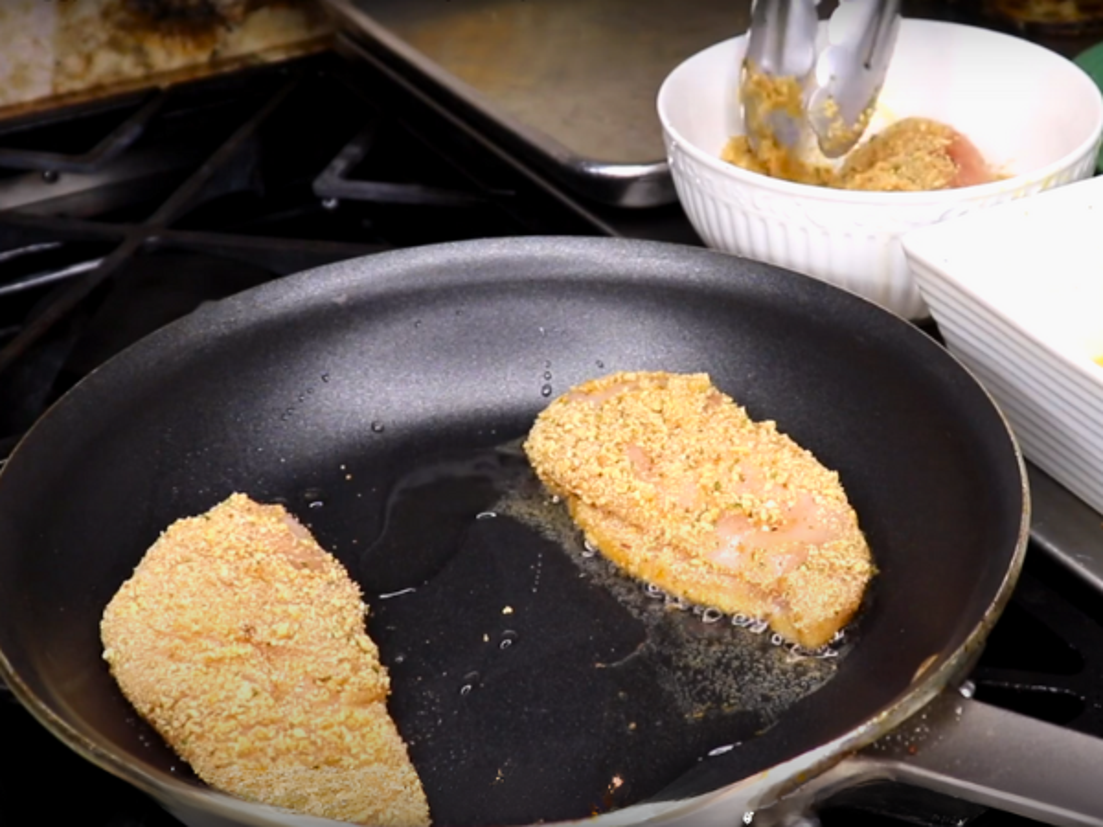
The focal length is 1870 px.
Please report the distance between the lens and the spot at pixel column 817, row 125. Answer in a sentence.
The distance between the lens and the spot at pixel column 817, row 125 is 0.649 m.
Need depth of the breaded chicken breast at column 705, row 502 from the camera. Answer in a sentence.
From where the picture was taken, the breaded chicken breast at column 705, row 502 is about 0.585 m away.
i need the depth for the ridged white dish at column 872, row 225
Answer in a sentence.
The distance from the camera to the ridged white dish at column 872, row 225 is 0.604 m.
Quick one: depth of the spot at pixel column 839, row 278? Answer in a sentence.
From the look of it, the spot at pixel column 839, row 278 is 0.627 m from the camera.
How far from the camera would you say the spot at pixel column 633, row 307 is? Answer in a sentence.
The camera sees the spot at pixel column 633, row 307 at a depth of 0.642 m.
what is distance between the ridged white dish at column 872, row 225 and the breaded chicken breast at column 705, row 502
Answer in a sentence.
Measured point to point, the ridged white dish at column 872, row 225 and the breaded chicken breast at column 705, row 502 are 0.107 m apart.
